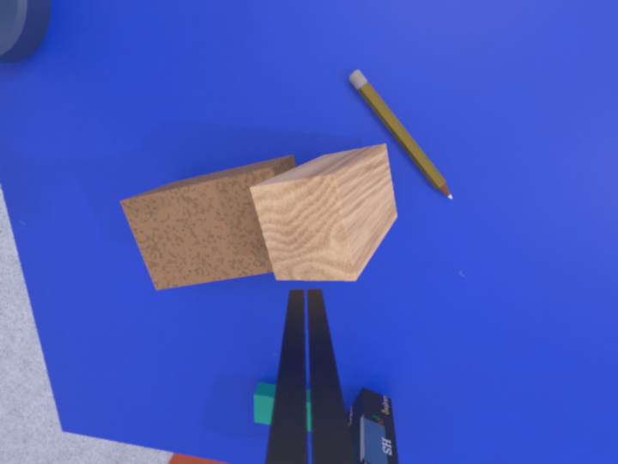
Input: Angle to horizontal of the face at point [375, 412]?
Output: 90 deg
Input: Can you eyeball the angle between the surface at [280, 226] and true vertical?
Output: 72 deg
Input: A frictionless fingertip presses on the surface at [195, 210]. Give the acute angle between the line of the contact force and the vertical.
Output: 0 deg
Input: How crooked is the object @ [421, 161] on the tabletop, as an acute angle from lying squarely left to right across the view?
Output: 48 deg
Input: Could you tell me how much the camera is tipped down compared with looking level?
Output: 69 deg
